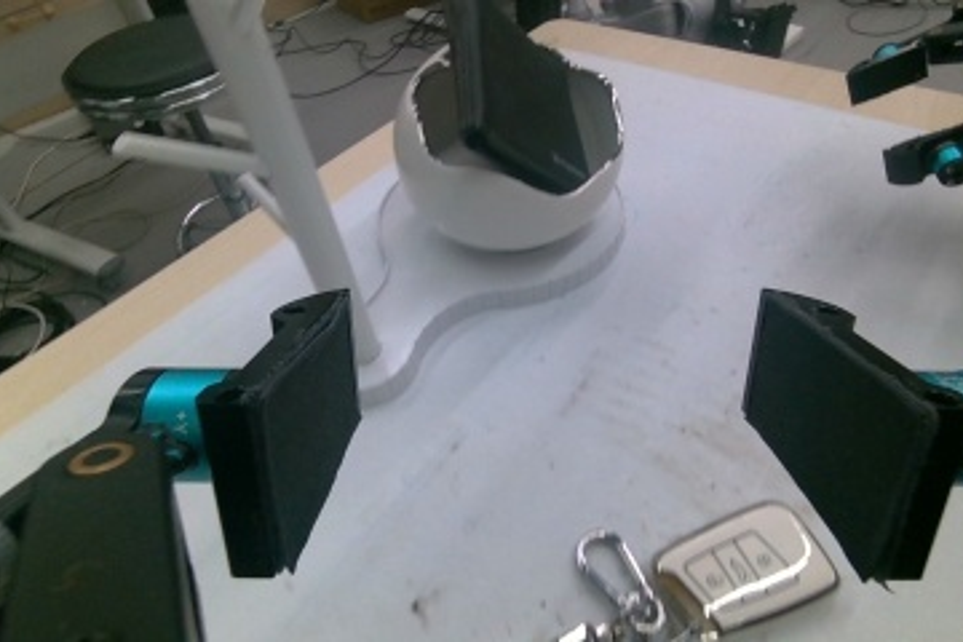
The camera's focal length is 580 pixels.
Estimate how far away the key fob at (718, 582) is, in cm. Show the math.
True size ≈ 6.5 cm
Opposite edges: (667, 606), (812, 538)
Size in pixels = √((812 − 667)² + (606 − 538)²) = 160 px
Depth = focal length × true size ÷ size in pixels = 580 × 6.5 ÷ 160 = 23.6 cm
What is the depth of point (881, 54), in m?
0.342
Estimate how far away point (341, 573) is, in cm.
25.1
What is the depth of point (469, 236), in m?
0.335
